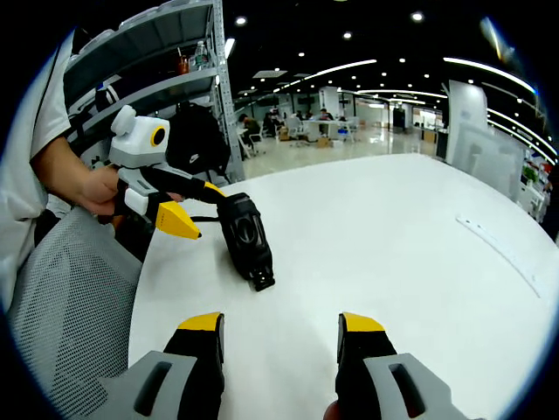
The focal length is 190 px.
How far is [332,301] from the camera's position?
0.595ft

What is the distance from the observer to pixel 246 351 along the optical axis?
14.3cm

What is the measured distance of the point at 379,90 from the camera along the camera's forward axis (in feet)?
14.120

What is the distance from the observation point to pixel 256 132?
473.1cm

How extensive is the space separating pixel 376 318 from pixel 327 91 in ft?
20.768

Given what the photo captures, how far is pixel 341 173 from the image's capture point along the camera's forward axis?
0.506 metres

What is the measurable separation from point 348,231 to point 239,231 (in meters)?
0.170

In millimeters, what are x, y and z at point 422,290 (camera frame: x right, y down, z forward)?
(165, 82, 162)

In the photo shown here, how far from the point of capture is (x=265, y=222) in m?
0.335

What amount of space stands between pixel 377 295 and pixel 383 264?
5.0 cm

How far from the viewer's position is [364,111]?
467.3cm

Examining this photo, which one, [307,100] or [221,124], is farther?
[307,100]

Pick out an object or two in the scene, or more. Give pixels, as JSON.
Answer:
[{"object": "metal shelf rack", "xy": [166, 60]}, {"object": "grey mesh chair", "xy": [69, 297]}]

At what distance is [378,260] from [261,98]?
246.51 inches

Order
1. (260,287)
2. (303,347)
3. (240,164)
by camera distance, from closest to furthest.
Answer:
(303,347) < (260,287) < (240,164)

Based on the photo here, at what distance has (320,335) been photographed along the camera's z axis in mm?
150

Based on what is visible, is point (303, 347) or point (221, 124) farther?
point (221, 124)

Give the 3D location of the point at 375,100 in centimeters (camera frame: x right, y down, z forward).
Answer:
(298.4, -390.0, 450.3)
